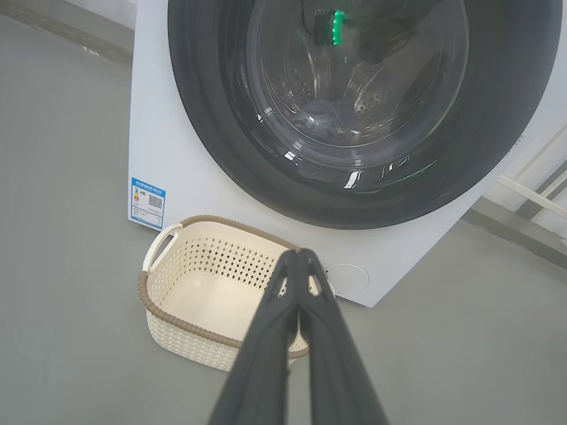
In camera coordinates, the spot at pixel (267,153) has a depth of 440 mm.
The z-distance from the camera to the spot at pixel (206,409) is 424 mm.
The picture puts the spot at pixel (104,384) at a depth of 414 mm.
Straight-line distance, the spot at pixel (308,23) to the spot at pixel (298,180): 220 mm.
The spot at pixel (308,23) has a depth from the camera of 385 mm.
